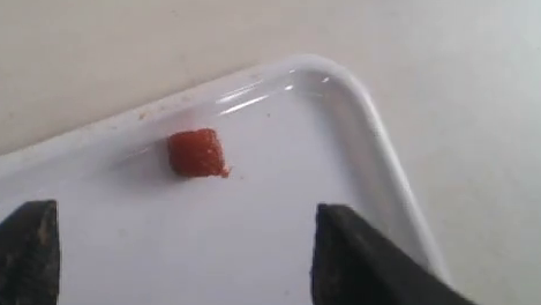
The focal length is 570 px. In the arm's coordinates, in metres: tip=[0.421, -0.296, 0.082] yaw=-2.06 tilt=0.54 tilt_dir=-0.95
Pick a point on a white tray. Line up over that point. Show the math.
White tray: at (186, 299)
Going straight down, the gripper lands at: (121, 204)
Error right in the picture: about 0.026 m
Error up in the picture: about -0.036 m
Picture right, in the arm's axes = (cos(yaw), sin(yaw)) = (cos(-2.06), sin(-2.06)) = (-0.470, -0.883)
Picture up, in the arm's axes = (-sin(yaw), cos(yaw)) = (0.883, -0.470)
Move = error right * picture right + error up * picture up = 0.026 * (-0.470, -0.883) + (-0.036) * (0.883, -0.470) = (-0.044, -0.006) m
New position = tip + move = (0.421, -0.296) + (-0.044, -0.006) = (0.377, -0.302) m
Distance to move = sqrt((-0.044)^2 + (-0.006)^2) = 0.044 m
Lined up before moving (within 0.02 m)? 0.044 >= 0.02, so no
